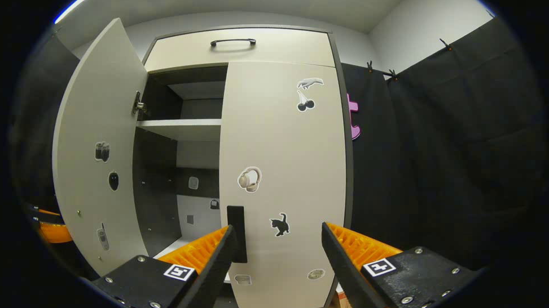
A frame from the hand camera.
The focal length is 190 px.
Input: camera to the lone sticker-covered shoe cabinet at (285, 170) distance pls
Output: About 33.3 centimetres
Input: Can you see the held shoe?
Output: No
Input: Check whether the distance from the camera to the spot at (299, 197) is below 80 centimetres.
Output: Yes
